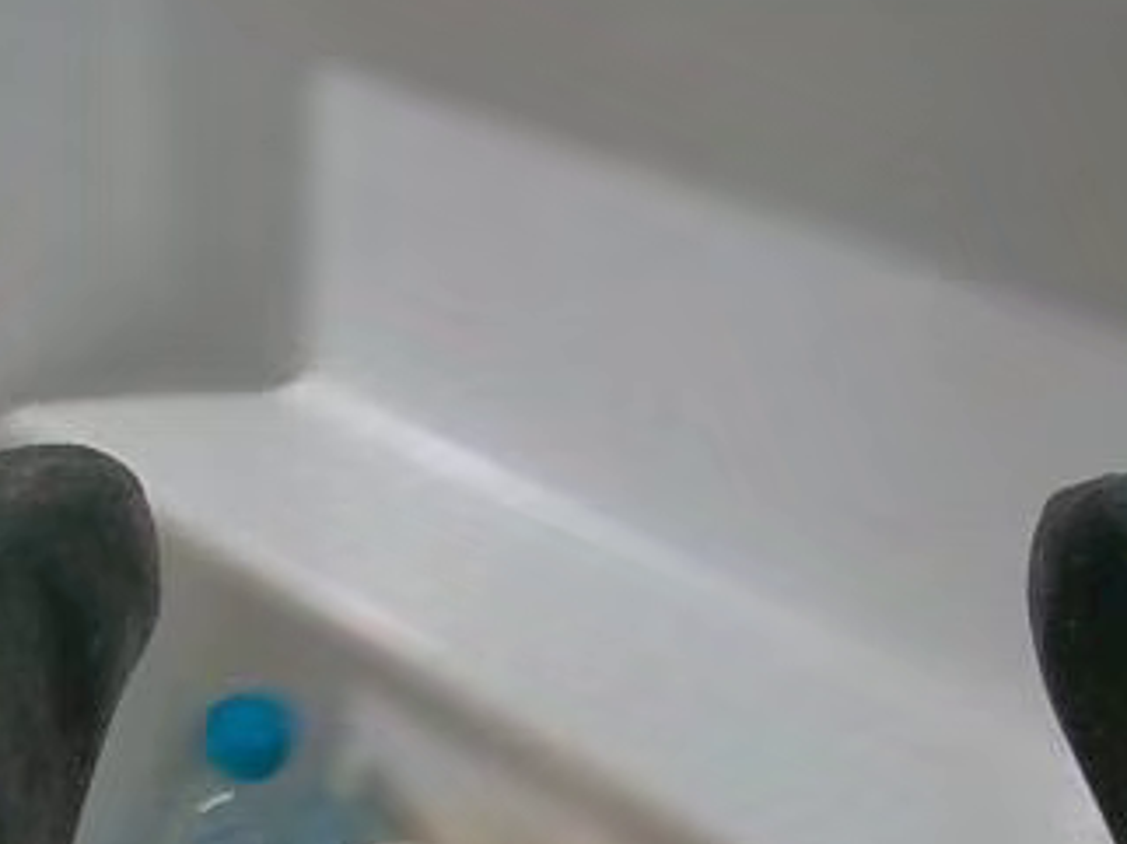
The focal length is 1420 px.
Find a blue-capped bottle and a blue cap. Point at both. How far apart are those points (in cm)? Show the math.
Blue-capped bottle: at (250, 831), depth ≈ 48.0 cm
Blue cap: at (250, 726), depth ≈ 46.2 cm
Offset across the image ≈ 4.0 cm
Depth offset = 48.0 - 46.2 = 1.8 cm
Straight-line distance = √(offset across the image² + depth offset²) = √(4.0² + 1.8²) = 4.4 cm
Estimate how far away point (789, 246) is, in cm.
30.4
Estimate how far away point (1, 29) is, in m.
0.37
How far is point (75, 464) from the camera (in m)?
0.09
